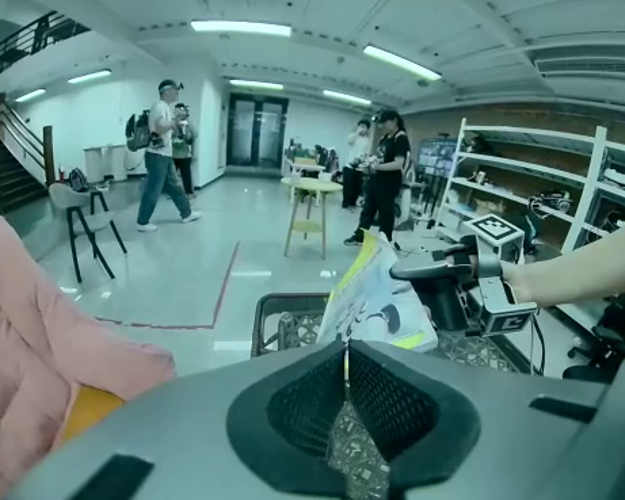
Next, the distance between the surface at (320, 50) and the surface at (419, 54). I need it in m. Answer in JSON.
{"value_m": 1.78}
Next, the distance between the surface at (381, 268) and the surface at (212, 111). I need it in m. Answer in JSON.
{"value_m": 5.83}
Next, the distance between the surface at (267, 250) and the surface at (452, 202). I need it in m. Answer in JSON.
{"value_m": 2.89}
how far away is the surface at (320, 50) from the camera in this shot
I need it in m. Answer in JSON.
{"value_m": 2.83}
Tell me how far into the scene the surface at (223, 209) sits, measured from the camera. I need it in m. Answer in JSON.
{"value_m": 3.28}
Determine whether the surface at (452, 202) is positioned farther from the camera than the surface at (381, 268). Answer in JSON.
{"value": true}
